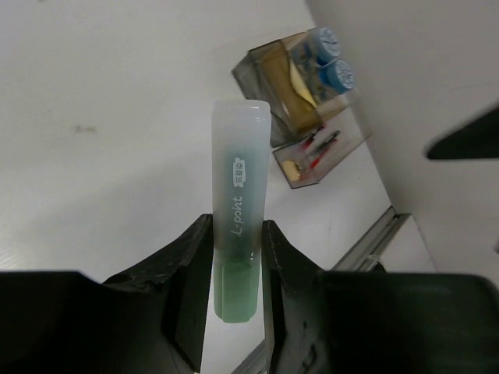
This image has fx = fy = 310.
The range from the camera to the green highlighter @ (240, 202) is 0.132m.
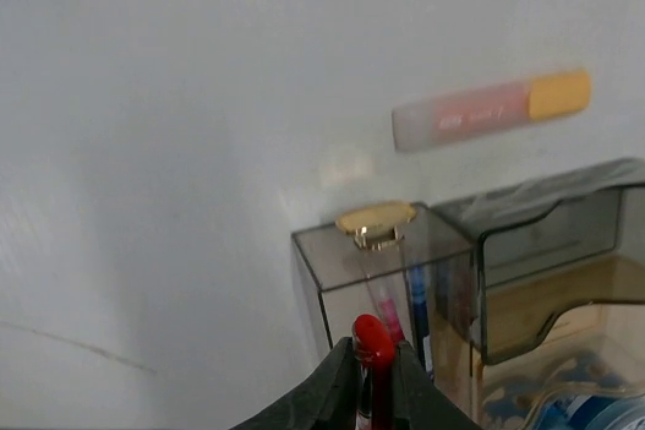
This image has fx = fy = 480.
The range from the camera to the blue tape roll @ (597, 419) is 0.349m.
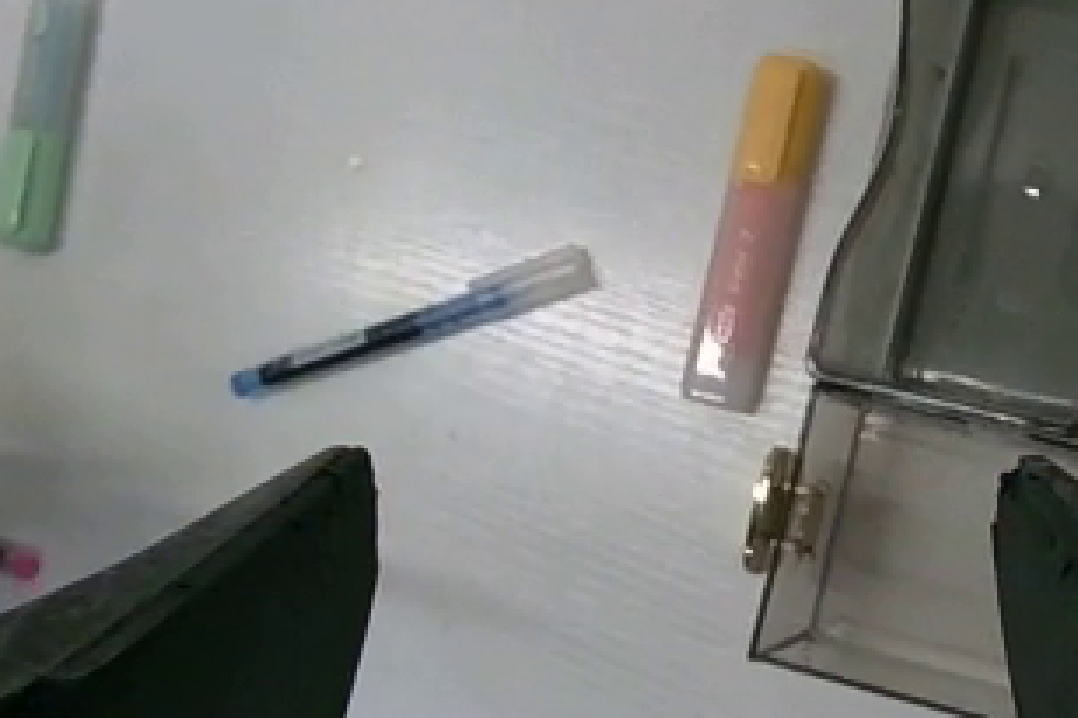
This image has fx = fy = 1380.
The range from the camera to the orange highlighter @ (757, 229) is 0.446m.
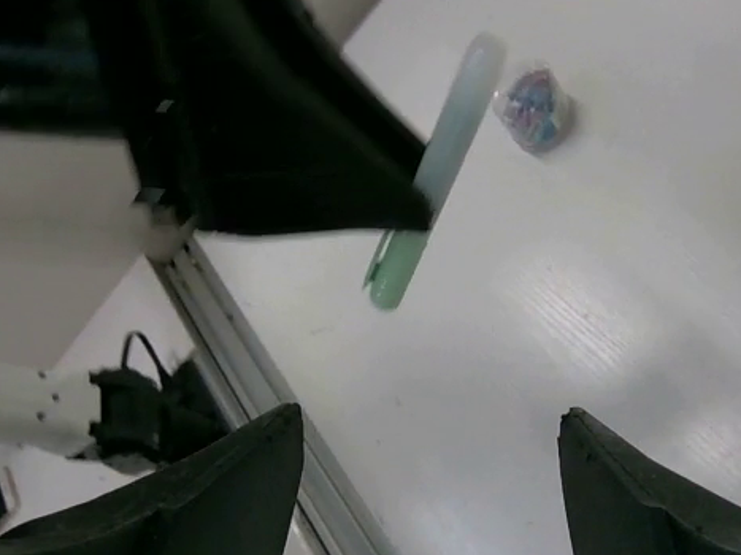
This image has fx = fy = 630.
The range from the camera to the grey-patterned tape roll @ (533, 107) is 0.530m.
